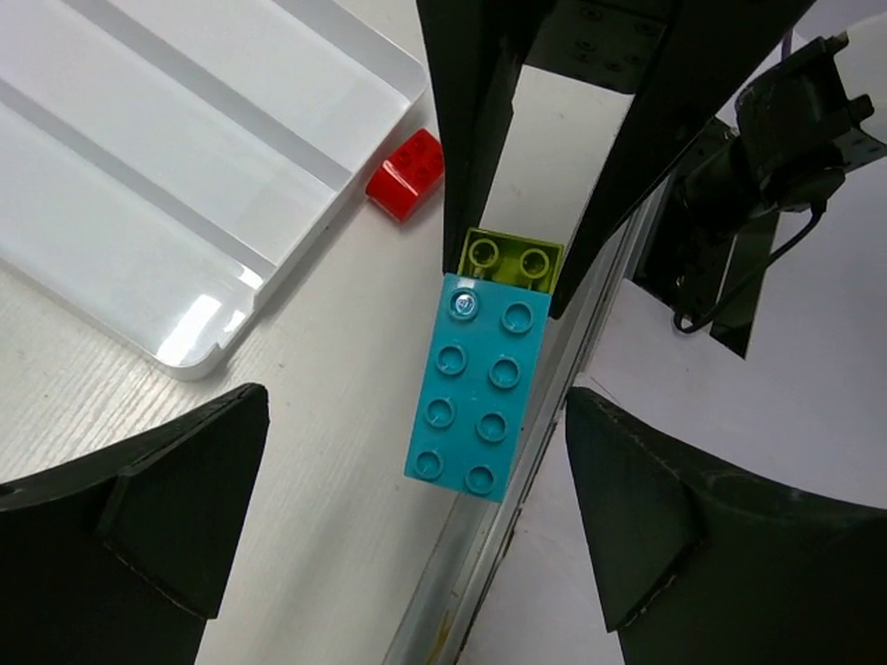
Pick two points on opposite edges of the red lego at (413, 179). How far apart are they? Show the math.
Real span ≈ 3.7 cm
Endpoints: (389, 155), (430, 196)
Span in pixels = √((430 - 389)² + (196 - 155)²) = 58 px
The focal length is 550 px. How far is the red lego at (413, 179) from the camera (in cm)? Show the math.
Depth = focal length × real span / span in pixels = 550 × 3.7 / 58 = 35.1 cm
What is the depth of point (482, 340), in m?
0.159
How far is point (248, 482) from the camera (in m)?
0.138
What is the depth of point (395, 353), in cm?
35.1
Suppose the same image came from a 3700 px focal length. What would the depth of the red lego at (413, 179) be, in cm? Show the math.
Depth = focal length × real span / span in pixels = 3700 × 3.7 / 58 = 236.0 cm
